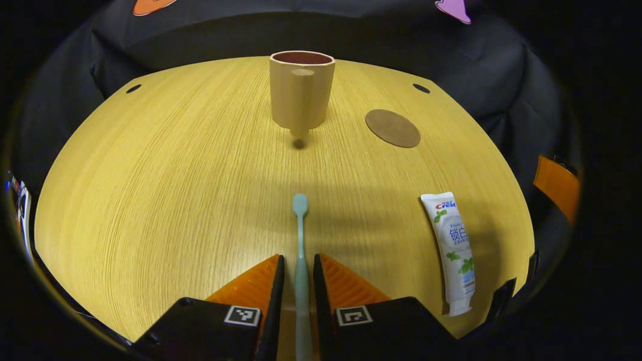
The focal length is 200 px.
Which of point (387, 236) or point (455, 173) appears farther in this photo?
point (455, 173)

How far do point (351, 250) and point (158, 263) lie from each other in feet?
0.579

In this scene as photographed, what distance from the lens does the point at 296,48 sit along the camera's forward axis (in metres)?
0.438

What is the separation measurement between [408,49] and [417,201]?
575 millimetres

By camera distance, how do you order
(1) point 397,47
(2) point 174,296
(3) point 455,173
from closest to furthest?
1. (2) point 174,296
2. (3) point 455,173
3. (1) point 397,47

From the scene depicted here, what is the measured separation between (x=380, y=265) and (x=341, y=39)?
60.2cm

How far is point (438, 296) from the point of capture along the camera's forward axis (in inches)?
5.16

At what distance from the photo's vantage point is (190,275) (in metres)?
0.115

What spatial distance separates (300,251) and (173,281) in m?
0.118

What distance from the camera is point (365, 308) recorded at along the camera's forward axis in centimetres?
6.4

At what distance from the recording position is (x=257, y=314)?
58 mm

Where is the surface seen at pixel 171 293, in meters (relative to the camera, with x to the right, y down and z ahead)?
(-0.122, 0.110, 0.098)

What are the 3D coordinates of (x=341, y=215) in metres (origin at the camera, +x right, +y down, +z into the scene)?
(0.020, 0.037, 0.175)

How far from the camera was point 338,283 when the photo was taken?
0.095 m

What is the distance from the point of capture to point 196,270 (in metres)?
0.119

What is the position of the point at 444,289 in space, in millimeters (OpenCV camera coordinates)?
(130, 124, 135)

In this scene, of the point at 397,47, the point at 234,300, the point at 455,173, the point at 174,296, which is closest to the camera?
the point at 234,300

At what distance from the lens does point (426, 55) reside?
17.26 inches

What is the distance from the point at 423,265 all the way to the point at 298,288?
122 mm

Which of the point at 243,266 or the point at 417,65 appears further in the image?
the point at 417,65

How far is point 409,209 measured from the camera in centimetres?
18.9

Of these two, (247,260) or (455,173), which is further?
(455,173)

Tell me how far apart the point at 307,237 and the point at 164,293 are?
0.481ft
